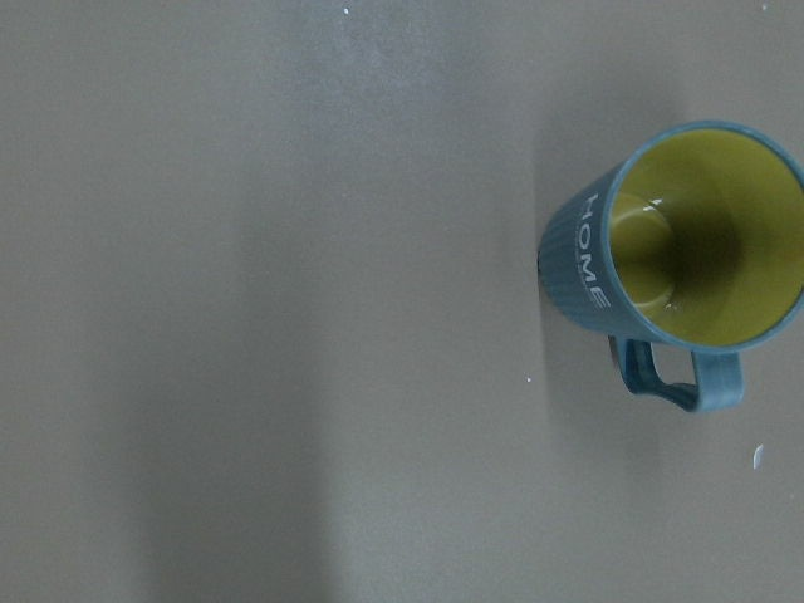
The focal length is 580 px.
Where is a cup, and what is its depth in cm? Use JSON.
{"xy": [676, 250], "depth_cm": 30.3}
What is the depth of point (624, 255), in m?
0.304
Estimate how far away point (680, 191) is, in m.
0.276
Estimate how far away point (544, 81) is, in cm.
30.6
